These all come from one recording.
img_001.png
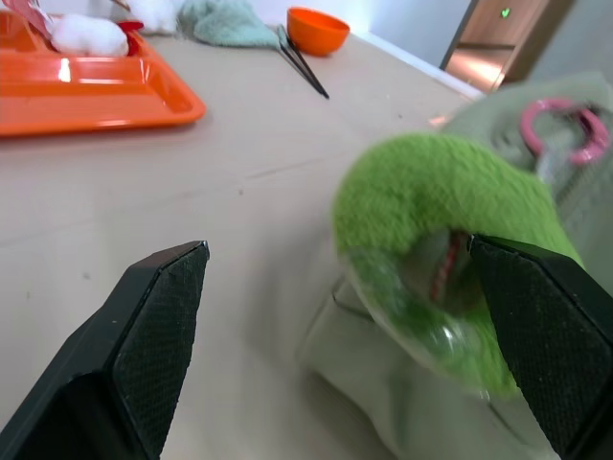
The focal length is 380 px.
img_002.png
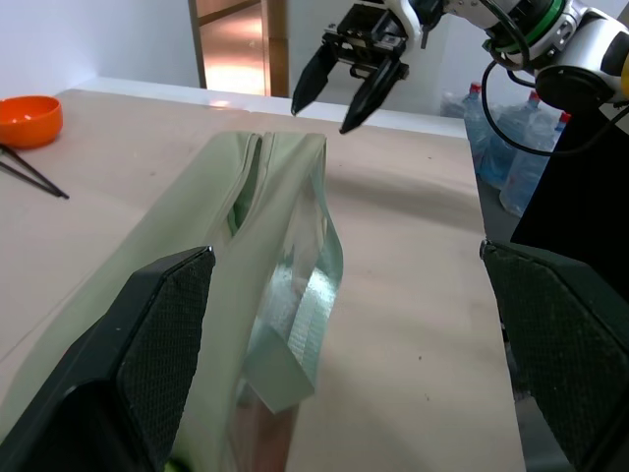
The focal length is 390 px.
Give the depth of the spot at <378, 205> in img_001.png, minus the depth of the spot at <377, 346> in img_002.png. -21.2 centimeters
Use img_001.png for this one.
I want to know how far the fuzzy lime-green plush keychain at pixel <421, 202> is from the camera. 10.0 centimeters
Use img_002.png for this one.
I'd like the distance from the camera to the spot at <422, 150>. 60.3 centimeters
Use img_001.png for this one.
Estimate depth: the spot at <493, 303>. 8.9 centimeters
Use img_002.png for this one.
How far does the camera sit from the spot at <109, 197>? 46.5 centimeters
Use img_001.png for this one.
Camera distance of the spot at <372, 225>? 10.1 centimeters
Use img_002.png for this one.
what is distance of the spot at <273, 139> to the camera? 26.9 centimeters
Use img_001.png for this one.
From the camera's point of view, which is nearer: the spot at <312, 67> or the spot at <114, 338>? the spot at <114, 338>
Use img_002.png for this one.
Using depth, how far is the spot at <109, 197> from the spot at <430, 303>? 38.7 centimeters
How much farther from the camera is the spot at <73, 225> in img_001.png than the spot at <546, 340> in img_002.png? 15.4 centimeters
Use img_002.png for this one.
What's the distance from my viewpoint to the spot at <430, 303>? 35.2 centimeters
